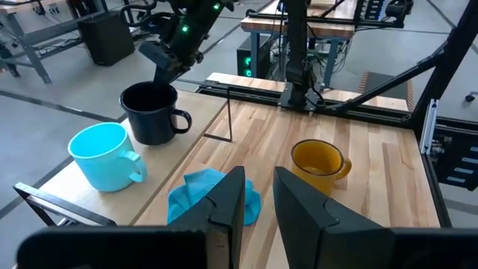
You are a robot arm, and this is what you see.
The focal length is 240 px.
The horizontal direction the amber-yellow mug at <321, 167> must move in the image to reach the blue-teal cloth at <202, 180> is left.
Horizontally in the image, the blue-teal cloth at <202, 180> is, relative to the small teal mug at <112, 165>, to the right.
From the black mug at <148, 103>, the spot where the blue-teal cloth at <202, 180> is lies, in the camera's frame, 3.6 inches to the right, 6.6 inches down and 3.8 inches forward.
toward the small teal mug at <112, 165>, the camera-relative depth direction for the blue-teal cloth at <202, 180>: closer
With the amber-yellow mug at <321, 167> as reference, camera depth of the small teal mug at <112, 165>: closer.
